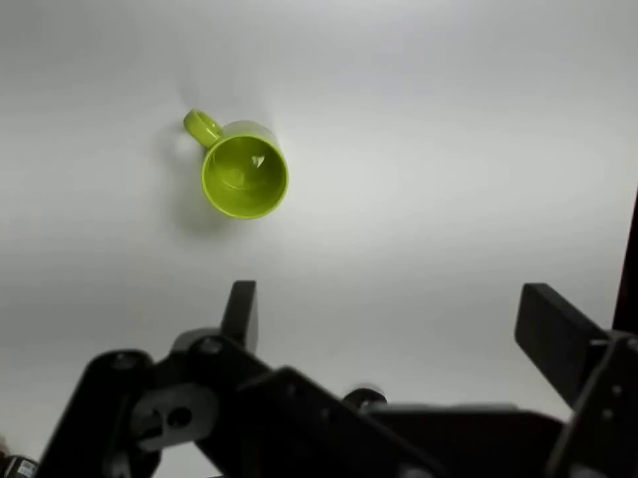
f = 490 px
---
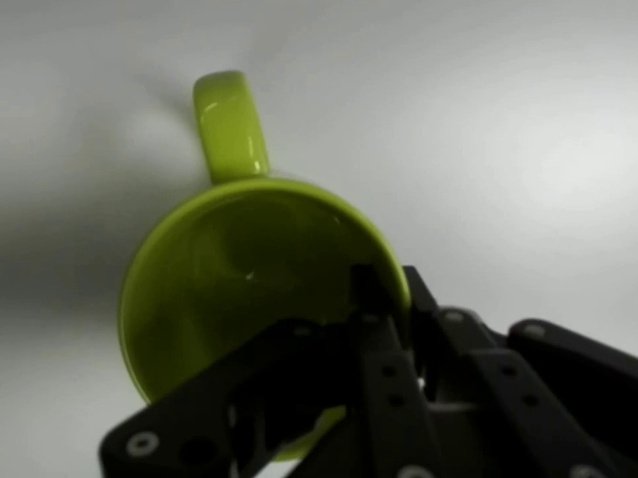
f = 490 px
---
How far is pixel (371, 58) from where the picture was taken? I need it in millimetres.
Seen from the camera, pixel (371, 58) lies at a depth of 220 millimetres.

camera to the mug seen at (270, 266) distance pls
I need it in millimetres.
Relative to the camera, the mug seen at (270, 266) sits at a depth of 208 millimetres.

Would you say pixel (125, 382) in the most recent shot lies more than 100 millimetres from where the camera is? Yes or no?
yes

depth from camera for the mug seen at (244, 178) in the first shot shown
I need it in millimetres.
The estimated depth of the mug seen at (244, 178) in the first shot shown from the camera is 564 millimetres.

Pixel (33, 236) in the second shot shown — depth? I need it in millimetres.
The image puts pixel (33, 236) in the second shot shown at a depth of 221 millimetres.

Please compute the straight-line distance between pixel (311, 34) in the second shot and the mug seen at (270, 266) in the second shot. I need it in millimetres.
The straight-line distance between pixel (311, 34) in the second shot and the mug seen at (270, 266) in the second shot is 104 millimetres.

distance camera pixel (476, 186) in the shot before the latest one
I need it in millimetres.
Pixel (476, 186) in the shot before the latest one lies at roughly 621 millimetres from the camera.

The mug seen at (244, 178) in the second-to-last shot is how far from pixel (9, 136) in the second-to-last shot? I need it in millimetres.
In the real scene, pixel (9, 136) in the second-to-last shot and the mug seen at (244, 178) in the second-to-last shot are separated by 253 millimetres, point to point.

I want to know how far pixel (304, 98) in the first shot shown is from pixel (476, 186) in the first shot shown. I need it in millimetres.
Measured point to point, pixel (304, 98) in the first shot shown and pixel (476, 186) in the first shot shown are 245 millimetres apart.

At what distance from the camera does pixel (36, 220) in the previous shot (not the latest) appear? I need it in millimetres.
The depth of pixel (36, 220) in the previous shot (not the latest) is 548 millimetres.

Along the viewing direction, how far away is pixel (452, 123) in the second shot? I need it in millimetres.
The distance between the camera and pixel (452, 123) in the second shot comes out to 229 millimetres.

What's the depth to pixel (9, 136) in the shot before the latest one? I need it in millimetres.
The distance between the camera and pixel (9, 136) in the shot before the latest one comes out to 509 millimetres.

